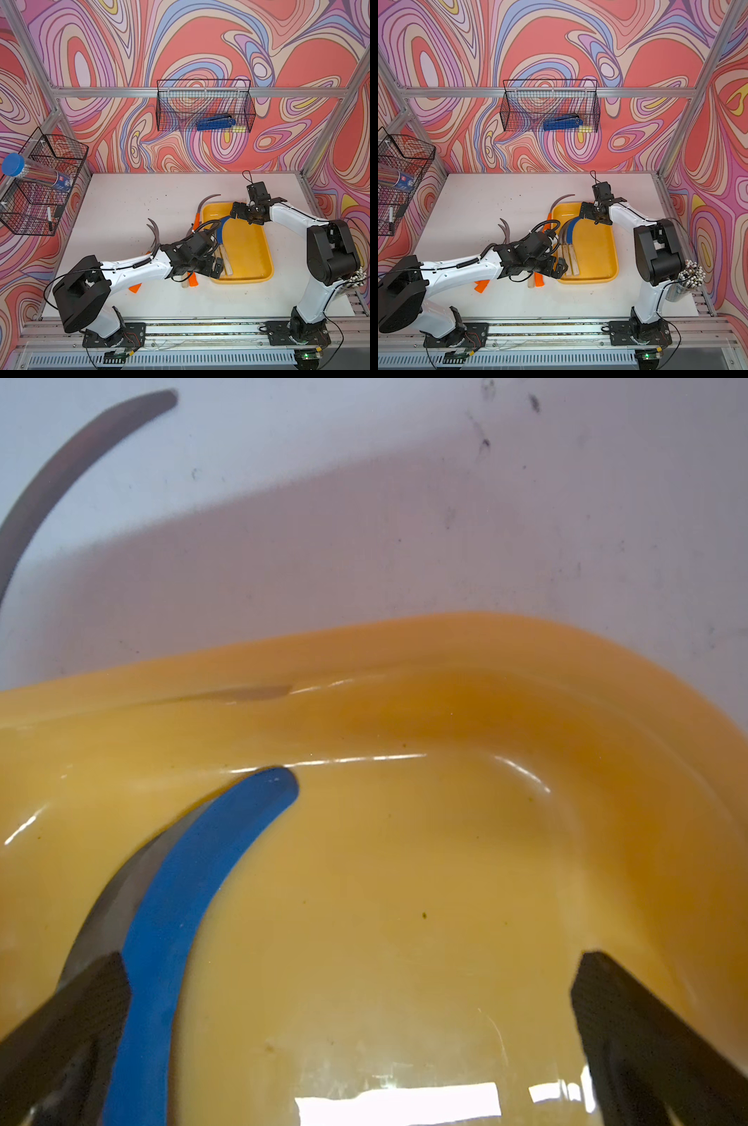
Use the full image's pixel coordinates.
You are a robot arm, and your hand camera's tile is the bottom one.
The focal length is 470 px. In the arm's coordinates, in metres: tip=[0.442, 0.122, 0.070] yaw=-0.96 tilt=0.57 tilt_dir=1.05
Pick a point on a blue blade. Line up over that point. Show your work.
Blue blade: at (184, 896)
Going straight down, the gripper lands at: (404, 895)
Error right in the picture ≈ -0.071 m
Error up in the picture ≈ -0.004 m
Picture right, in the arm's axes = (cos(yaw), sin(yaw)) = (cos(-0.96), sin(-0.96)) = (0.574, -0.819)
Picture up, in the arm's axes = (-sin(yaw), cos(yaw)) = (0.819, 0.574)
Move = error right × picture right + error up × picture up = -0.071 × (0.574, -0.819) + (-0.004) × (0.819, 0.574) = (-0.044, 0.056) m
Goal = tip + move = (0.442, 0.122) + (-0.044, 0.056) = (0.398, 0.178) m
Distance to move = √((-0.044)² + 0.056²) = 0.071 m
Lined up already (within 0.02 m)? 0.071 ≥ 0.02, so no
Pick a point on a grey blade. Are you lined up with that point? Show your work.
Grey blade: at (31, 530)
Going straight down, the gripper lands at: (404, 895)
Error right in the picture ≈ -0.152 m
Error up in the picture ≈ 0.122 m
Picture right, in the arm's axes = (cos(yaw), sin(yaw)) = (cos(-0.96), sin(-0.96)) = (0.574, -0.819)
Picture up, in the arm's axes = (-sin(yaw), cos(yaw)) = (0.819, 0.574)
Move = error right × picture right + error up × picture up = -0.152 × (0.574, -0.819) + 0.122 × (0.819, 0.574) = (0.013, 0.195) m
Goal = tip + move = (0.442, 0.122) + (0.013, 0.195) = (0.455, 0.317) m
Distance to move = √(0.013² + 0.195²) = 0.195 m
Lined up (within 0.02 m)? 0.195 ≥ 0.02, so no
